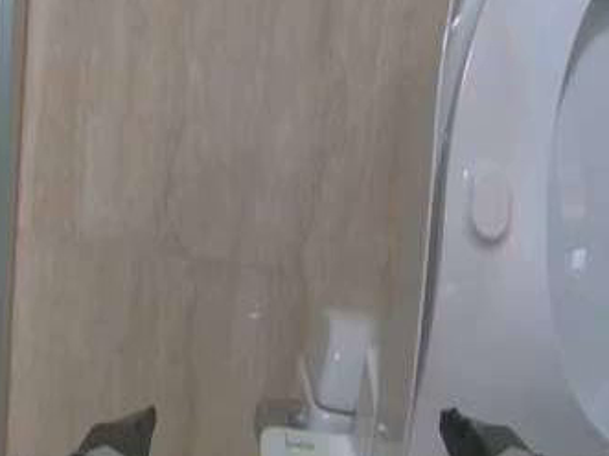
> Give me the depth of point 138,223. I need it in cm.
73.5 cm, roughly.
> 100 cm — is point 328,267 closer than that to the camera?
yes
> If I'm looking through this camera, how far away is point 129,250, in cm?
Looks like 73.5 cm.
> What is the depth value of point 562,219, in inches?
It's 20.0 in away.
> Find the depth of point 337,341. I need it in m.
Its depth is about 0.656 m.
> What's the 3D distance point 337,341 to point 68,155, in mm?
Just about 367 mm.
